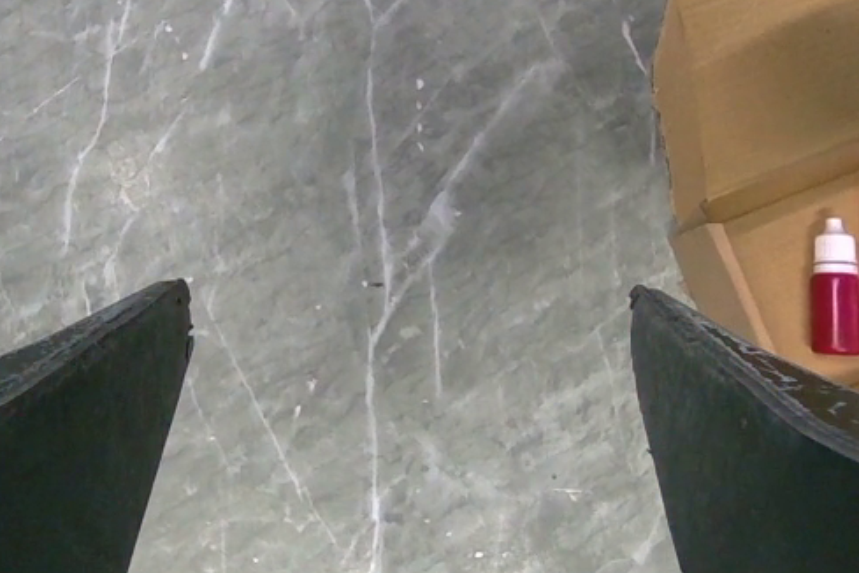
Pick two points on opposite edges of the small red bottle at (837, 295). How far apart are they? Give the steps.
Physical span: about 5.9 cm
Edge pixels: (837, 218), (837, 354)
Span in pixels = 354 - 218 = 136 px
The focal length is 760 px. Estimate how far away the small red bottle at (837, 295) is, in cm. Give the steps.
Depth = focal length * physical span / span in pixels = 760 * 5.9 / 136 = 33.0 cm
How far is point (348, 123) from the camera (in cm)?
35.1
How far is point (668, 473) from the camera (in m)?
0.12
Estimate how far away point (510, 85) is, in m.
0.35
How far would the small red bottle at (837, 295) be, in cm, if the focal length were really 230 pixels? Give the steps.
Depth = focal length * physical span / span in pixels = 230 * 5.9 / 136 = 10.0 cm
